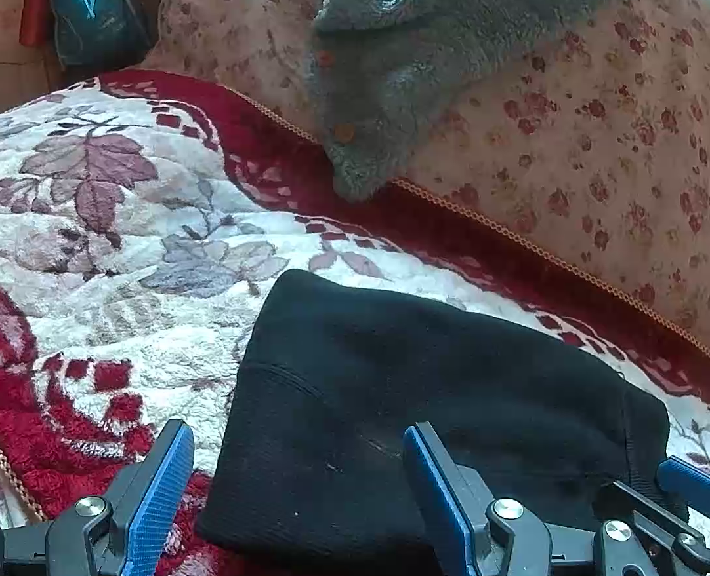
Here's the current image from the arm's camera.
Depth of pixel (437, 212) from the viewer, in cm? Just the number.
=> 47.4
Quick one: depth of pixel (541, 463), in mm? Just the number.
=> 169
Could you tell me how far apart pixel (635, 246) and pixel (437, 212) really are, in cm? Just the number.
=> 25.8
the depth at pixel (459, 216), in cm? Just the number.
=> 47.0
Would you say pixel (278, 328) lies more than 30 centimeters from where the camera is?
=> no
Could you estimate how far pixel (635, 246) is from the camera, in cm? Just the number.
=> 41.0
